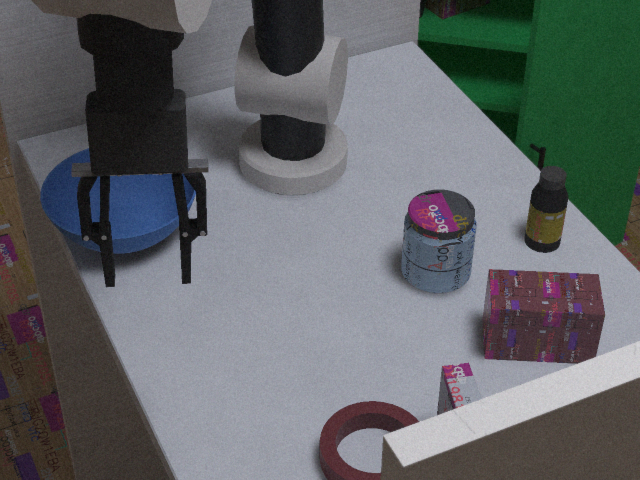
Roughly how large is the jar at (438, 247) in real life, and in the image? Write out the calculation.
True size: about 11.7 cm
Opposite edges: (435, 292), (442, 189)
Size in pixels = sqrt((442 - 435)^2 + (292 - 189)^2) = 103 px
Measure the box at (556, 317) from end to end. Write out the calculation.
True size: about 12.6 cm
Opposite edges: (483, 314), (603, 319)
Size in pixels = sqrt((603 - 483)^2 + (319 - 314)^2) = 120 px
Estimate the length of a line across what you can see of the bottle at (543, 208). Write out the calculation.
True size: about 4.3 cm
Opposite edges: (529, 206), (565, 212)
Size in pixels = sqrt((565 - 529)^2 + (212 - 206)^2) = 36 px
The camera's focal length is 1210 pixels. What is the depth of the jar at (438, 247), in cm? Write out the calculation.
Depth = focal length * true size / size in pixels = 1210 * 11.7 / 103 = 137.4 cm
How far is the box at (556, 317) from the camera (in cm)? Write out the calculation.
Depth = focal length * true size / size in pixels = 1210 * 12.6 / 120 = 127.0 cm
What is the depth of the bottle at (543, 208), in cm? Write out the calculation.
Depth = focal length * true size / size in pixels = 1210 * 4.3 / 36 = 144.5 cm
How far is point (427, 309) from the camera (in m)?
1.376
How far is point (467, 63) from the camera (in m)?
2.696
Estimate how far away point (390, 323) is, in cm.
135.9
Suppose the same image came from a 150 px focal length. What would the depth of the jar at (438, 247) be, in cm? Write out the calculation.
Depth = focal length * true size / size in pixels = 150 * 11.7 / 103 = 17.0 cm
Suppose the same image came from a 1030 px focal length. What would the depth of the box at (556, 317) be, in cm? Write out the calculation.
Depth = focal length * true size / size in pixels = 1030 * 12.6 / 120 = 108.2 cm
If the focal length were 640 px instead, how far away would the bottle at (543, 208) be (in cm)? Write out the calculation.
Depth = focal length * true size / size in pixels = 640 * 4.3 / 36 = 76.4 cm
